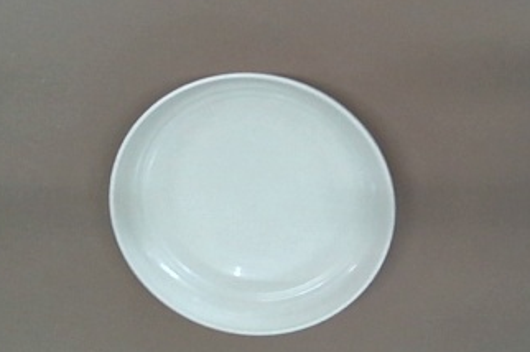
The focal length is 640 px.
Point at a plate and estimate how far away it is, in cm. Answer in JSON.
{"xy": [252, 204], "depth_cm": 46.2}
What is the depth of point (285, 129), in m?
0.441
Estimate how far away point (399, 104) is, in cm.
43.6
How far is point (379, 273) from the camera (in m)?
0.480
